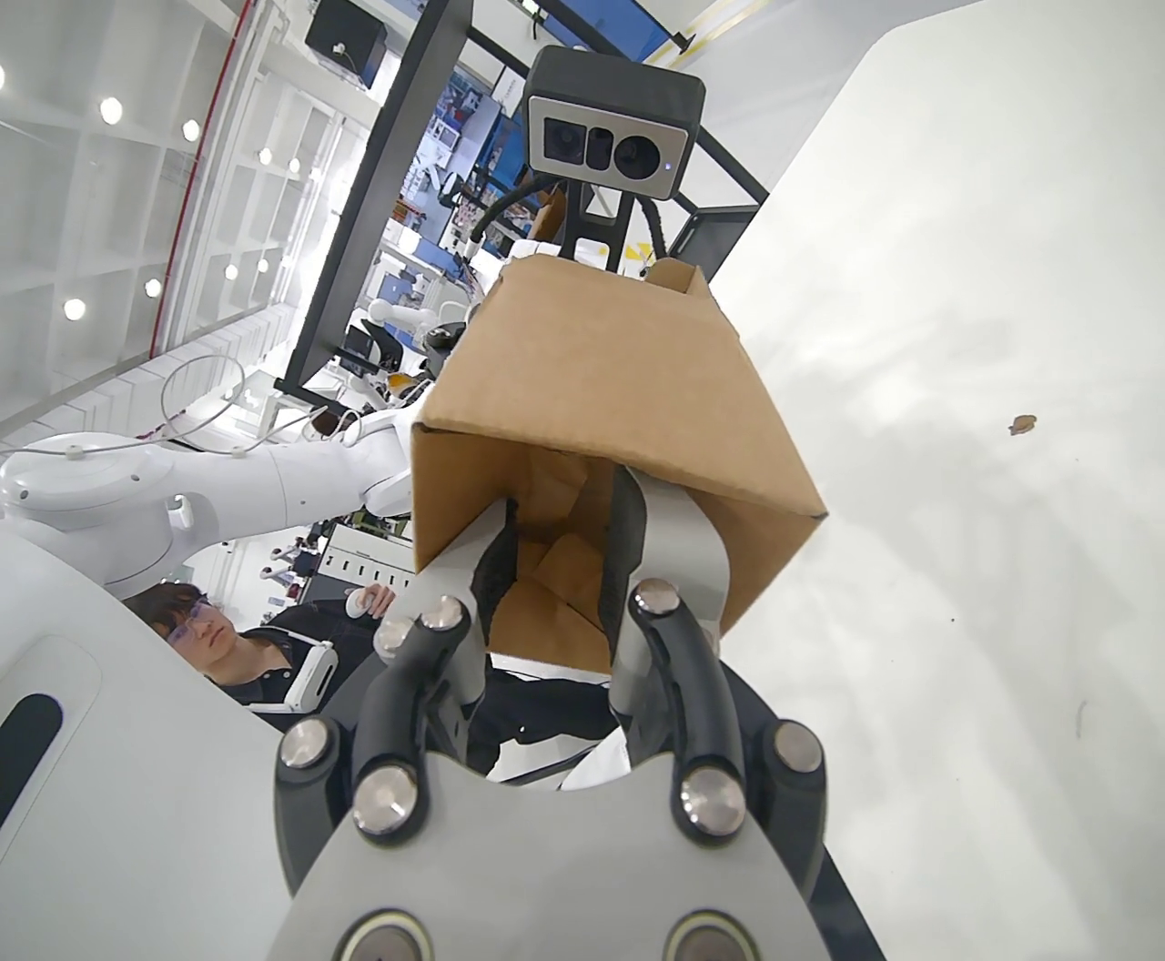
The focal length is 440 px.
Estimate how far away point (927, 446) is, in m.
0.273
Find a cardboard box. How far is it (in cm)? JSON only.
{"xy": [576, 371], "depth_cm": 11.4}
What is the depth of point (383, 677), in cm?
7.3
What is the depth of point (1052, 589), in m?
0.200
